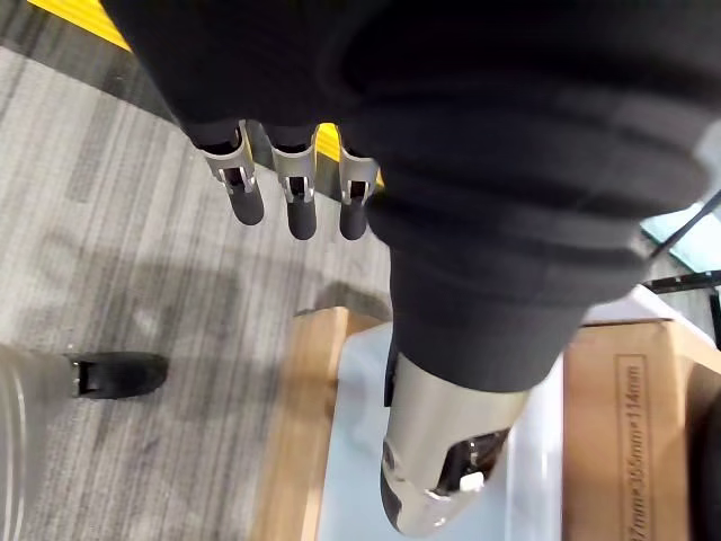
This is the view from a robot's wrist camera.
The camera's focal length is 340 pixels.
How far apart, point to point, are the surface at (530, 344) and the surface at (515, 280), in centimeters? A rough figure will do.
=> Roughly 2 cm.
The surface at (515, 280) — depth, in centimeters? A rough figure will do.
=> Roughly 6 cm from the viewpoint.
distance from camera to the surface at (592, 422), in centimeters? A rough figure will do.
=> It's 24 cm away.
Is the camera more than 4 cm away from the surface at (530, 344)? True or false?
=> true
